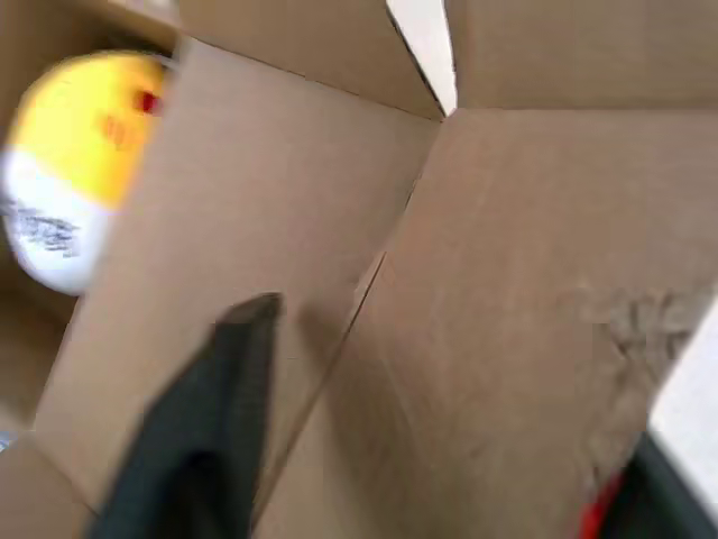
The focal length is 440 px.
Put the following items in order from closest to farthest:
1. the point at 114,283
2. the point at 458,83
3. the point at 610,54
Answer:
the point at 610,54 → the point at 458,83 → the point at 114,283

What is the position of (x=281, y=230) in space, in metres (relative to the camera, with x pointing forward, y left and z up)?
(0.112, 0.018, 0.010)

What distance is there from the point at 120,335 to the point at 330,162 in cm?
7.9

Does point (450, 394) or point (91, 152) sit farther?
point (91, 152)

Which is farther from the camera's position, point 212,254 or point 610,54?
point 212,254

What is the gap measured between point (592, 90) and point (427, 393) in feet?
0.185

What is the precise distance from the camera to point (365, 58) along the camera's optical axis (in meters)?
0.094

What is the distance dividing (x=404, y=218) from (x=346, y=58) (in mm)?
38

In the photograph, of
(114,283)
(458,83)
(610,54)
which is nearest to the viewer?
(610,54)

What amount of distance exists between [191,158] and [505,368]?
9.9cm

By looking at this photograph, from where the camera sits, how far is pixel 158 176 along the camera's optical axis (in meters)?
0.128

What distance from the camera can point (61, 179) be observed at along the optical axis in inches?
5.72

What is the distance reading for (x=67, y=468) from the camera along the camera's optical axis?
0.413 ft

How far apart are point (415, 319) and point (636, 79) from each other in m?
0.052

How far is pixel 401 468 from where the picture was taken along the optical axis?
0.076 metres

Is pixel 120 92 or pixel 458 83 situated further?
pixel 120 92

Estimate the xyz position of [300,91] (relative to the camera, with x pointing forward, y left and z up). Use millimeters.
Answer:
(112, 13, 45)

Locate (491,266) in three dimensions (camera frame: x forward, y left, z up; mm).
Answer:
(73, -23, 0)

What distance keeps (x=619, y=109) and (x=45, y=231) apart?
171 millimetres

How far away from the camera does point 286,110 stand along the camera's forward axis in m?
0.114

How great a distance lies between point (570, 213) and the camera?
0.068 metres

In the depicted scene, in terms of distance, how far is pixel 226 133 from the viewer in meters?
0.119

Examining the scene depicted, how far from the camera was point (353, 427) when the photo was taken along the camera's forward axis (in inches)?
3.34
